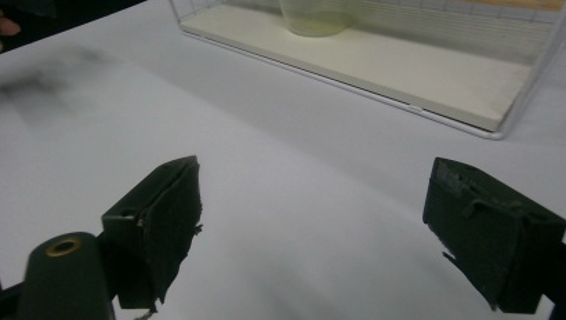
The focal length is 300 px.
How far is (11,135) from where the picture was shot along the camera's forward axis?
290 millimetres

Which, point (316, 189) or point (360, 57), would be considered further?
point (360, 57)

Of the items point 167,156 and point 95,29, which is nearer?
point 167,156

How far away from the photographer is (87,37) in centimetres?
45.9

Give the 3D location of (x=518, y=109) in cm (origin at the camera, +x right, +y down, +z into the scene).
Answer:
(15.7, -3.4, 19.9)

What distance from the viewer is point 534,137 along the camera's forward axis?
198 mm

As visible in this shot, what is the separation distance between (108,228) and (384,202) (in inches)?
5.99

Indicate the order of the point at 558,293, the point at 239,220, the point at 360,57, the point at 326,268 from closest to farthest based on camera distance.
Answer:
the point at 558,293
the point at 326,268
the point at 239,220
the point at 360,57

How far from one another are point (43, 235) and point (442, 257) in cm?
24.3

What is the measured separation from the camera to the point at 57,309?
0.046 m

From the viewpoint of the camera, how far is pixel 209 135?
0.810 feet

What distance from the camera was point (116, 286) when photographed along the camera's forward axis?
65mm

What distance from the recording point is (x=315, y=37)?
316mm

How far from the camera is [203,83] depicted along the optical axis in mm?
311

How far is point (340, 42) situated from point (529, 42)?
160 mm

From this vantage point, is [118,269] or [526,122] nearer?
[118,269]

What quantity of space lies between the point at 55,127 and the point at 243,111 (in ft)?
0.619

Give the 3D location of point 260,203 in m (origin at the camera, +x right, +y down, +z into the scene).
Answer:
(-0.014, 0.028, 0.191)

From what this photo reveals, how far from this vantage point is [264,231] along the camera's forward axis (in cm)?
17.7

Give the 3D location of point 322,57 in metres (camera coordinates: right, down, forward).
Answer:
(0.038, -0.098, 0.287)

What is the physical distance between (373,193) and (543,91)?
0.550 feet

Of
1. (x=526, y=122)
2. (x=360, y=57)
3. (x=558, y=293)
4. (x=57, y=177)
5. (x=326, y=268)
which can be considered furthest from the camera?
(x=360, y=57)

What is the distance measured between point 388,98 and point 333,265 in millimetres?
149
